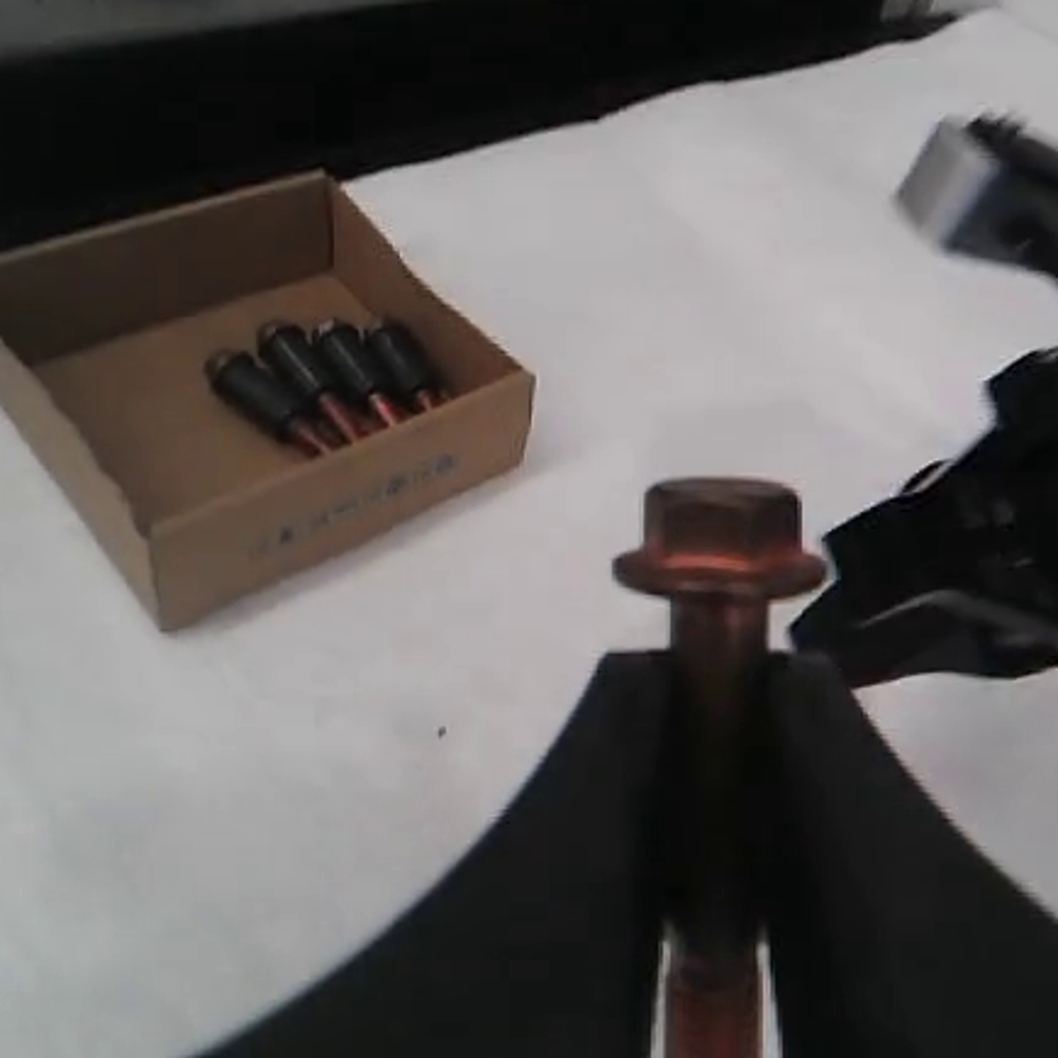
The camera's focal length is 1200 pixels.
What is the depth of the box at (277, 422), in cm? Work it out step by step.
Actual size ≈ 15.3 cm
Edge pixels: (178, 208), (337, 551)
Apparent size = √((337 - 178)² + (551 - 208)²) = 378 px
Depth = focal length × actual size / apparent size = 1200 × 15.3 / 378 = 48.6 cm
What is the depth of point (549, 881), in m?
0.076
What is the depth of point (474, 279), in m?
0.575
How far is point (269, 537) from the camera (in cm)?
41.9
